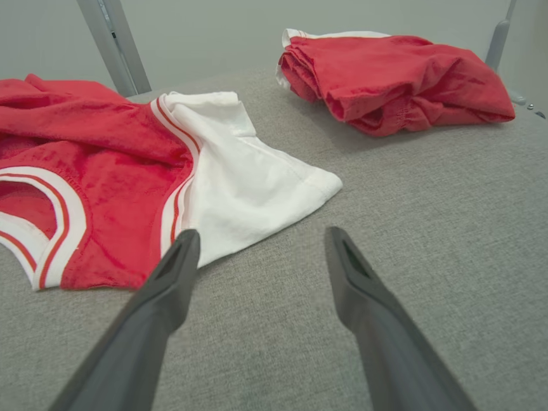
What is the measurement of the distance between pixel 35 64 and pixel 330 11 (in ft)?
2.095

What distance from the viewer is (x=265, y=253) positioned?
18.6 centimetres

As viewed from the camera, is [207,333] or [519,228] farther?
[519,228]

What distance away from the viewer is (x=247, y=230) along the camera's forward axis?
189mm

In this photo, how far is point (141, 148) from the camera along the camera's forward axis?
0.233 m

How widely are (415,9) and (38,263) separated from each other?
0.909 m

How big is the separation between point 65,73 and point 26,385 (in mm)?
683

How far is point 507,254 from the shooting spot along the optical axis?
0.174 m

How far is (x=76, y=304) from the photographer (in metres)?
0.169

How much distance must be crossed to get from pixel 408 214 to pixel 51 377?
0.216m

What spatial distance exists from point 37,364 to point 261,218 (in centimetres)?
14.3

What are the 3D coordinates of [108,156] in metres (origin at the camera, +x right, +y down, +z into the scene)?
(-0.129, -0.038, 0.235)

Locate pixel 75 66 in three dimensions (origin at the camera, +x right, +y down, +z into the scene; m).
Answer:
(-0.415, -0.292, 0.624)

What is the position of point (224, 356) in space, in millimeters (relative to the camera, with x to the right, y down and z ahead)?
(-24, 73, 149)

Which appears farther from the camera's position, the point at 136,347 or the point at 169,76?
the point at 169,76

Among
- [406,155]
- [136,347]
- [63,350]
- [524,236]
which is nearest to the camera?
[136,347]

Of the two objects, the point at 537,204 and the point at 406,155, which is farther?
the point at 406,155

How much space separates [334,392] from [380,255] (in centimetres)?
7.7

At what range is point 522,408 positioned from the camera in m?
0.127

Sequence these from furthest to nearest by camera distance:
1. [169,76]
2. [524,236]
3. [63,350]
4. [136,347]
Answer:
[169,76]
[524,236]
[63,350]
[136,347]

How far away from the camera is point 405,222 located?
0.195 meters

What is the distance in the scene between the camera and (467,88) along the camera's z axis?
9.56 inches

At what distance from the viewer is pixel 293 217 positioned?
0.199 meters
